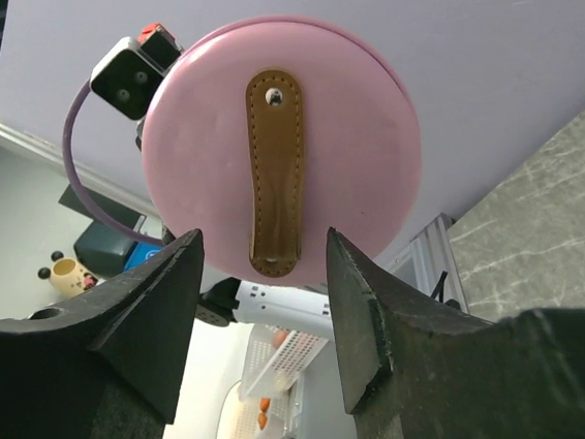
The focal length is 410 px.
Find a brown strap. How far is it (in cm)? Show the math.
Location: (275, 124)
Edges: (252, 174), (303, 172)
Size in pixels = sqrt((303 - 252)**2 + (174 - 172)**2) = 51 px
Physical size ~ 1.8 cm
Depth = focal length * physical size / size in pixels = 410 * 1.8 / 51 = 14.5 cm
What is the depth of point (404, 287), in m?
0.09
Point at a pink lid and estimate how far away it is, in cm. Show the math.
Location: (363, 149)
Edges: (143, 151), (420, 151)
Size in pixels = 420 - 143 = 277 px
Physical size ~ 10.0 cm
Depth = focal length * physical size / size in pixels = 410 * 10.0 / 277 = 14.8 cm
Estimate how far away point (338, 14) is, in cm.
59.9
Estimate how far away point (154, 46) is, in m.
0.27
